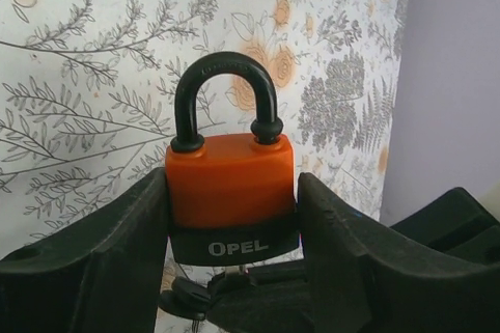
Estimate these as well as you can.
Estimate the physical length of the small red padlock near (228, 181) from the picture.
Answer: about 7.1 cm
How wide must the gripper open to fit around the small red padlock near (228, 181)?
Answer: about 4.2 cm
